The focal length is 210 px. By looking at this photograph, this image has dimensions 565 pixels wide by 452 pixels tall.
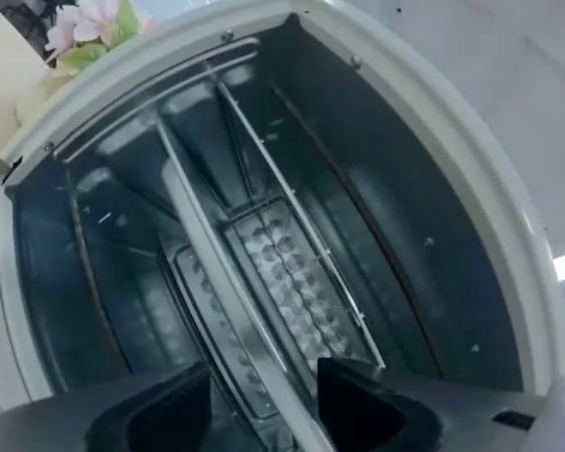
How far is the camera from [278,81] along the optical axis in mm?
144

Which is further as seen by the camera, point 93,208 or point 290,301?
point 290,301

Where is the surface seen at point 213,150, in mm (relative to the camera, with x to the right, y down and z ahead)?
(-57, -66, 175)

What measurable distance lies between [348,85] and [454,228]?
88 mm

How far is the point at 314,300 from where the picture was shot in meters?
0.291

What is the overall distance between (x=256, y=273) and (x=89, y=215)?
0.211 metres

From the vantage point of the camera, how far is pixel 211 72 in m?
0.112

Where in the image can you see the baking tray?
[236,310]

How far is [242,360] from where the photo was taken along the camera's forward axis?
0.260 metres

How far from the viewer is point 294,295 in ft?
0.952

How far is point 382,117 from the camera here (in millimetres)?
98

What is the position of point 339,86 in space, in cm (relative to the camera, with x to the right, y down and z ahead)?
(3.2, -7.7, 10.9)

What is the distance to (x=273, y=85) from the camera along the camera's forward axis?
14.2 cm

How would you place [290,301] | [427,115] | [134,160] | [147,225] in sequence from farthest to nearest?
1. [290,301]
2. [147,225]
3. [134,160]
4. [427,115]

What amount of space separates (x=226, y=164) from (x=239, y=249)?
0.132 m

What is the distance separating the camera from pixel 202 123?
0.143m

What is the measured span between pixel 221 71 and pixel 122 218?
0.156m

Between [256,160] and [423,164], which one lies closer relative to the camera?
[423,164]
